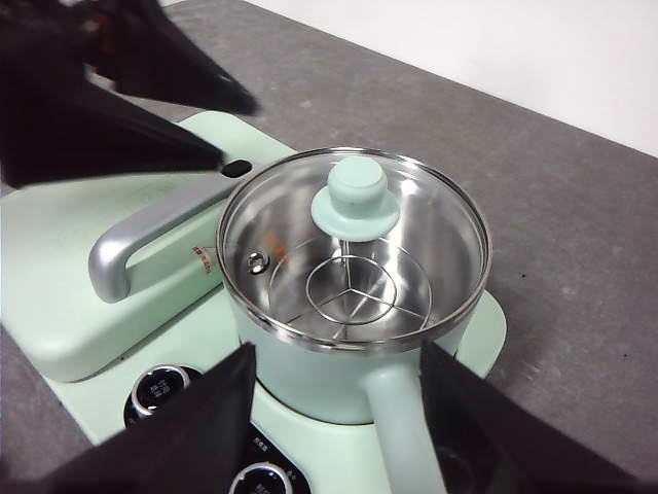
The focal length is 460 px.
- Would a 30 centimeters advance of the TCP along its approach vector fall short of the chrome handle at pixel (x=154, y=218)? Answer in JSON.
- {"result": false}
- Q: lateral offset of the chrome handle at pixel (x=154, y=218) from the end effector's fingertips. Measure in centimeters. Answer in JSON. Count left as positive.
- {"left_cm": 11.7}
